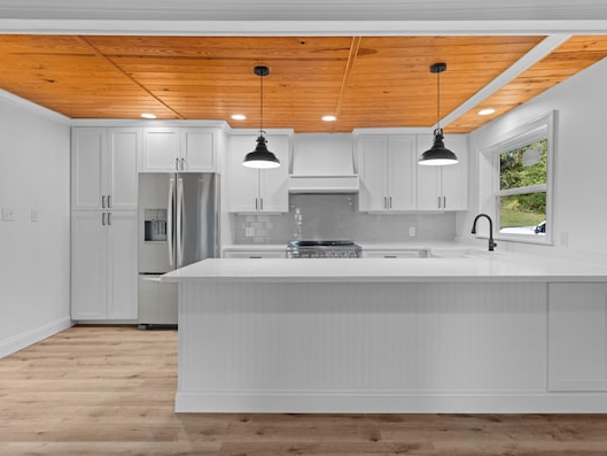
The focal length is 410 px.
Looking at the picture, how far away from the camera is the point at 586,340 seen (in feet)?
8.19

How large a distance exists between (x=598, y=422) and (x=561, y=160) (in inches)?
70.8

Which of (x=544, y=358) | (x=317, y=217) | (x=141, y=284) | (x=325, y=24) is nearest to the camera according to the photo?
(x=325, y=24)

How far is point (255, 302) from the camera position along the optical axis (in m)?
2.51

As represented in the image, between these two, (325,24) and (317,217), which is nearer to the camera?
(325,24)

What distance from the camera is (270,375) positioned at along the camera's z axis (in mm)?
2513

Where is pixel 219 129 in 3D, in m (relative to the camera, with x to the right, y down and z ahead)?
(-0.93, -1.10, 4.57)

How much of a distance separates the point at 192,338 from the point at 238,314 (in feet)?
1.05

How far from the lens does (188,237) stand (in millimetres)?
4367

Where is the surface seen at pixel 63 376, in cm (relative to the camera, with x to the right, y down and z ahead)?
(-181, 111, 307)

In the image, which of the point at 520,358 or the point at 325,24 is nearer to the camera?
the point at 325,24

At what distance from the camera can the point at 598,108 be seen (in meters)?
2.71

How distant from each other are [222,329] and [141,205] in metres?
2.44

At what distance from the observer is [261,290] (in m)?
2.50

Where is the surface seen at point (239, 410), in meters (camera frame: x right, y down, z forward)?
(-0.39, 1.11, 2.49)

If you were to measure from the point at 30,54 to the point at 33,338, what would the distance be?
8.61 ft

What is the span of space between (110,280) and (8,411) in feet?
6.95

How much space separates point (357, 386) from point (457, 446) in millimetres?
624

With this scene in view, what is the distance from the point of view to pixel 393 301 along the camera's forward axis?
8.25 feet

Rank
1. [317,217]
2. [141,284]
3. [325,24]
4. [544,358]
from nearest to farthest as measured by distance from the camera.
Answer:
[325,24], [544,358], [141,284], [317,217]

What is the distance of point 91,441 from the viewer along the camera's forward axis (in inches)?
85.0

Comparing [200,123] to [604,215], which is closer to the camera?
[604,215]

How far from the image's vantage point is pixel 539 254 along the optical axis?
336 centimetres
